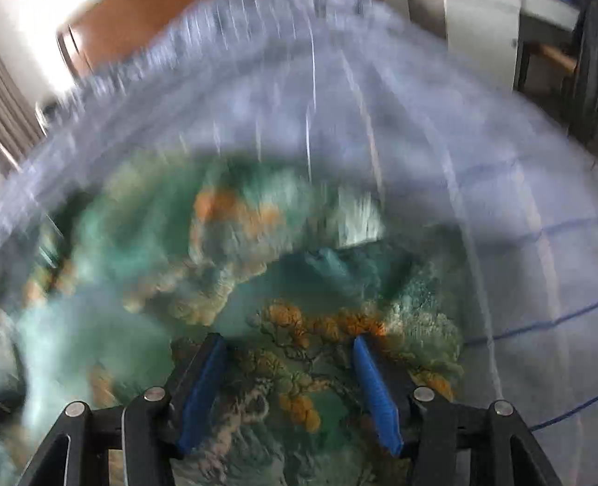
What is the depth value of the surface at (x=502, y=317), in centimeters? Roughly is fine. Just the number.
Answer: 11
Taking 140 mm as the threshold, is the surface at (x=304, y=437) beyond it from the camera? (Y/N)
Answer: N
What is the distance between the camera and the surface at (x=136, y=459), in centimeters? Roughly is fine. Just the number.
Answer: 4
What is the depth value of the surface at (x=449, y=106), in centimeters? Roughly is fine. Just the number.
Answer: 22
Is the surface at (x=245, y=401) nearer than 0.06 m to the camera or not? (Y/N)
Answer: N
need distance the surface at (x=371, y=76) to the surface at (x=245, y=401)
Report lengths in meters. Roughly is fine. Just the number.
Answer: 0.37
